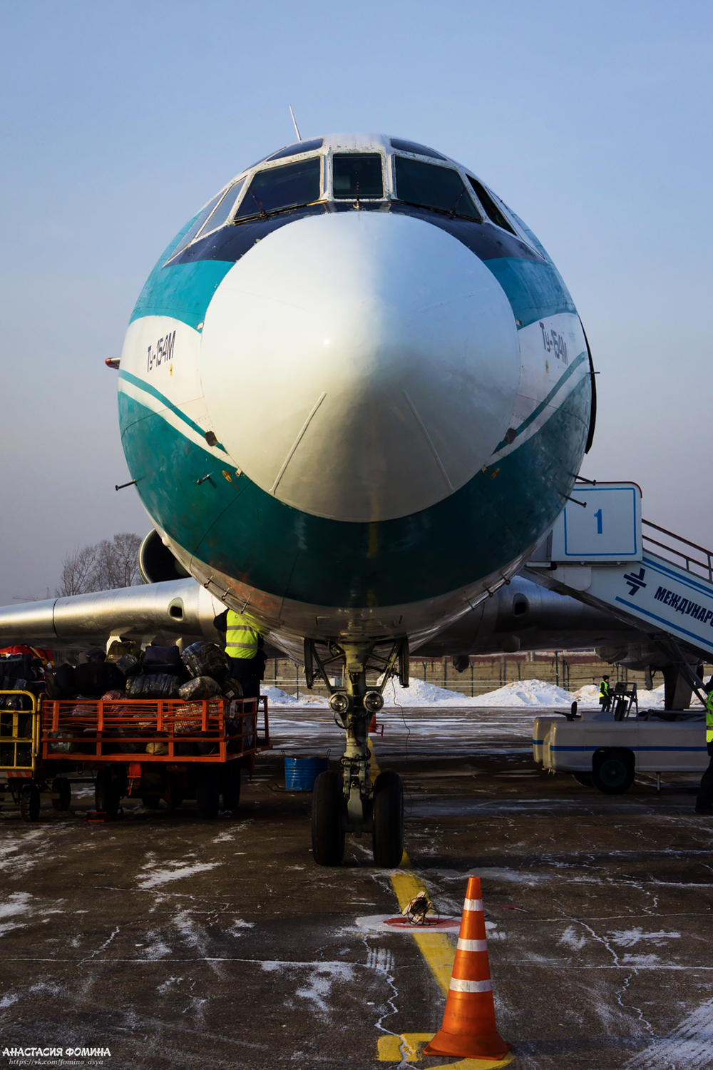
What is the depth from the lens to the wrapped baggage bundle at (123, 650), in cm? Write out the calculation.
Edge pixels: (106, 656), (141, 649)
Actual size across the view ≈ 41.8 cm
Apparent size = sqrt((141 - 106)^2 + (656 - 649)^2) = 36 px
Focal length ≈ 950 px
Depth = focal length * actual size / apparent size = 950 * 41.8 / 36 = 1103.1 cm
